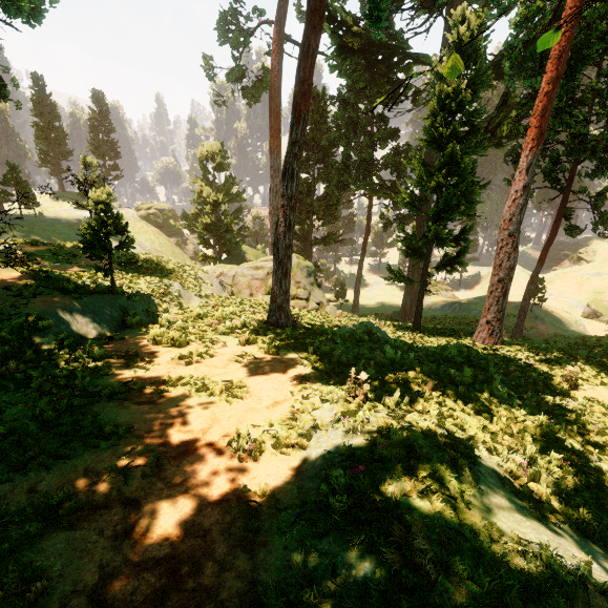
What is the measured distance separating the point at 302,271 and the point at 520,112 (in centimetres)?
1689

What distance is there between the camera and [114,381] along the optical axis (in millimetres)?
7850

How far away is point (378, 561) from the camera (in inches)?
134

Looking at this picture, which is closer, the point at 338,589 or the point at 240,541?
the point at 338,589

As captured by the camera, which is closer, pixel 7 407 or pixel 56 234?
pixel 7 407

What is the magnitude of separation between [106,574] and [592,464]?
8.60 m

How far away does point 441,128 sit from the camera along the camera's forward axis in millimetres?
16564

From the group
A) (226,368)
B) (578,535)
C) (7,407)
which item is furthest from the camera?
(226,368)

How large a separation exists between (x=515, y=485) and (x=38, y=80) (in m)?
70.7

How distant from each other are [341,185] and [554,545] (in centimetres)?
3375

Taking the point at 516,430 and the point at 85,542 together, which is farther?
the point at 516,430

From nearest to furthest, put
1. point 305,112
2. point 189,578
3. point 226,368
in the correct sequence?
point 189,578, point 226,368, point 305,112

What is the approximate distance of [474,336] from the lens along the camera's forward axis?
57.7 feet

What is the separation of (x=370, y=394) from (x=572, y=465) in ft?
13.1

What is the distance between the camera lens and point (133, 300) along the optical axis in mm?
12532

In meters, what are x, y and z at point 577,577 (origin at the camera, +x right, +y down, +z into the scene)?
(2.44, 2.44, 2.96)

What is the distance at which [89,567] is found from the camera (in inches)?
145

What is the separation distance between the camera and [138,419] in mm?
6475

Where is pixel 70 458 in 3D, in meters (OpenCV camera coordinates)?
(-3.69, 2.45, 5.31)

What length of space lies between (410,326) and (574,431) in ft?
46.3

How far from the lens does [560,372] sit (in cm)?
1354

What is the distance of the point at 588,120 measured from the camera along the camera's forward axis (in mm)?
19268

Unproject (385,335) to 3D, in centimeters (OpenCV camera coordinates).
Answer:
(380, 147, 1557)
